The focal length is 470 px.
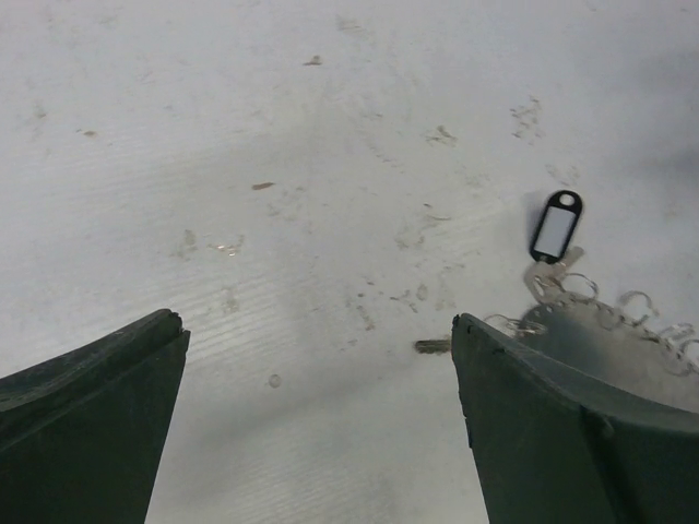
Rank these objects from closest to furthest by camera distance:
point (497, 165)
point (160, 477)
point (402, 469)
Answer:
point (160, 477) → point (402, 469) → point (497, 165)

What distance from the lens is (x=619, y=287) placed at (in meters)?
0.321

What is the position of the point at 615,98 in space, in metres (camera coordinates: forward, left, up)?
(0.361, -0.200, 0.123)

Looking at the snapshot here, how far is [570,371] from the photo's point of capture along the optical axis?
98 mm

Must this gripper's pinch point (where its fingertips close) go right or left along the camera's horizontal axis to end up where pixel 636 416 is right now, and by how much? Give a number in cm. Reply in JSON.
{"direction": "right", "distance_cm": 5.4}

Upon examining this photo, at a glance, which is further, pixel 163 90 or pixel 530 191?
pixel 530 191

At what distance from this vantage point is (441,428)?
267mm

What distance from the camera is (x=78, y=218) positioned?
24.2 cm

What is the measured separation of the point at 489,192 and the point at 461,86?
3.05 inches

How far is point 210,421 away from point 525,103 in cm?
29.3

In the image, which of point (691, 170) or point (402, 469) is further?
point (691, 170)

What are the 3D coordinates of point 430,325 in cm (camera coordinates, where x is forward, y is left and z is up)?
(27.9, -4.8, -3.8)

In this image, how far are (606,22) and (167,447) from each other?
1.417ft

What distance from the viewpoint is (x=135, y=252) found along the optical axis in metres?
0.246

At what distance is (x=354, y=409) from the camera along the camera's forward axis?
0.256m

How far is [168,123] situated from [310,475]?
0.685ft

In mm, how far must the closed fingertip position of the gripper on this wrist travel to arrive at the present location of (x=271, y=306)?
114

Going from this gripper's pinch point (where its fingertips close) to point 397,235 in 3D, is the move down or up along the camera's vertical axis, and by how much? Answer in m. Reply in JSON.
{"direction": "up", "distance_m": 0.035}

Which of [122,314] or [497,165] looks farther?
[497,165]

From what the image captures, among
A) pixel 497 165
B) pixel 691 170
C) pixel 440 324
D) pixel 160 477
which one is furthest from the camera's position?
pixel 691 170

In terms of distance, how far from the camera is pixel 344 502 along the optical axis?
0.244 metres

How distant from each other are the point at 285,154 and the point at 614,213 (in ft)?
0.758

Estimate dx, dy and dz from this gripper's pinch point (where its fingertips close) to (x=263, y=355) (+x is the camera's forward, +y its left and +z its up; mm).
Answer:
(102, 35, -31)

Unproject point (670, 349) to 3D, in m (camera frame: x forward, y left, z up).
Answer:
(0.320, -0.214, -0.059)

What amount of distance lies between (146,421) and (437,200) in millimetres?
227

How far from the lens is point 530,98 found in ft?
1.114

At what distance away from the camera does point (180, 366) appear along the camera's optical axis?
14.4 centimetres
